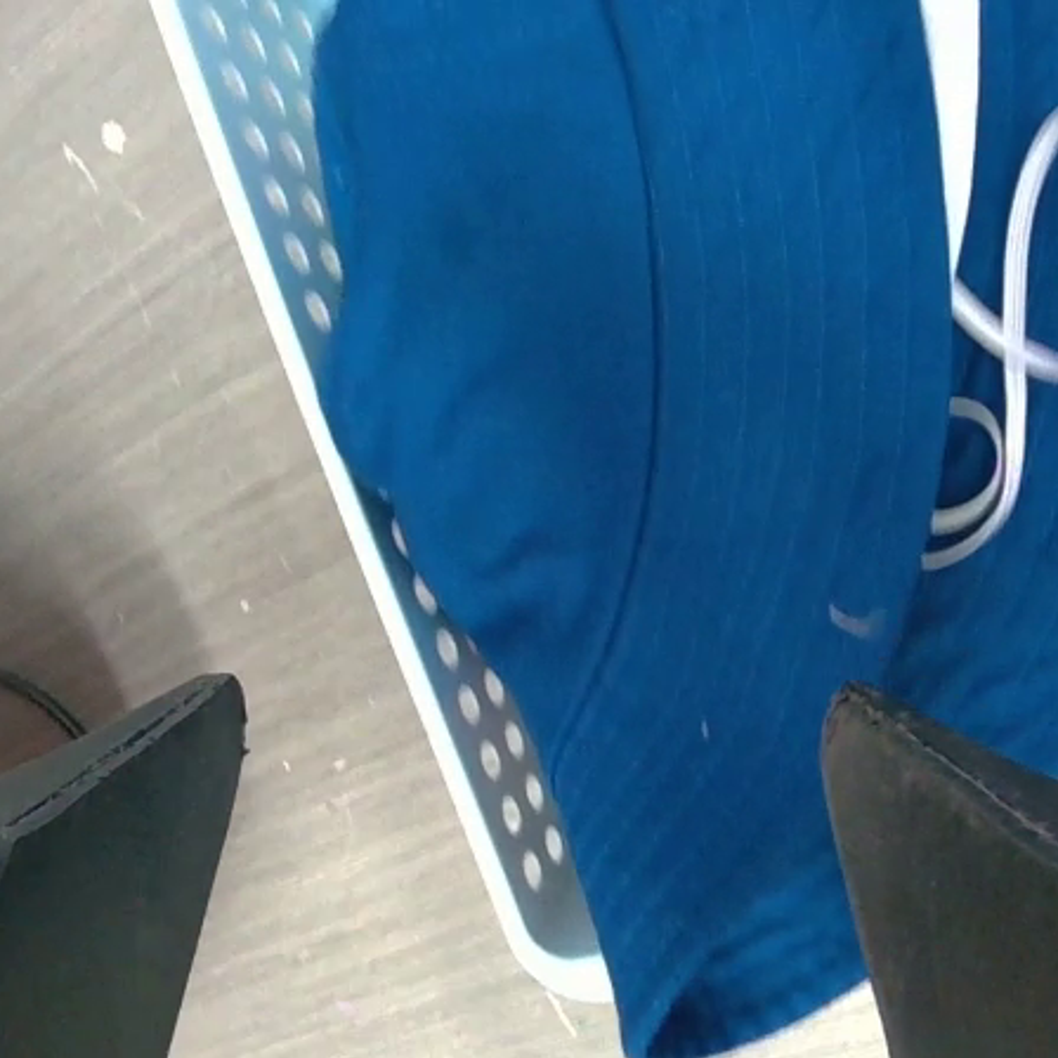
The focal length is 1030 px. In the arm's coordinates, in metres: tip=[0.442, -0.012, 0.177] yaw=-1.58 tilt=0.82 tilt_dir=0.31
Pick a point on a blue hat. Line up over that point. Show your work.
Blue hat: pixel (1040, 619)
Where the gripper would land: (710, 585)
Error right in the picture ≈ 0.075 m
Error up in the picture ≈ 0.009 m (measured parallel to the ground, though from here the point appears below the landing spot)
Picture right, in the arm's axes = (cos(yaw), sin(yaw)) = (cos(-1.58), sin(-1.58)) = (-0.009, -1.000)
Picture up, in the arm's axes = (-sin(yaw), cos(yaw)) = (1.000, -0.009)
Move = error right · picture right + error up · picture up = 0.075 · (-0.009, -1.000) + 0.009 · (1.000, -0.009) = (0.008, -0.075) m
New position = tip + move = (0.442, -0.012) + (0.008, -0.075) = (0.450, -0.087) m
Length of the move = √(0.008² + (-0.075)²) = 0.075 m
Lined up before moving (within 0.02 m)? 0.075 ≥ 0.02, so no
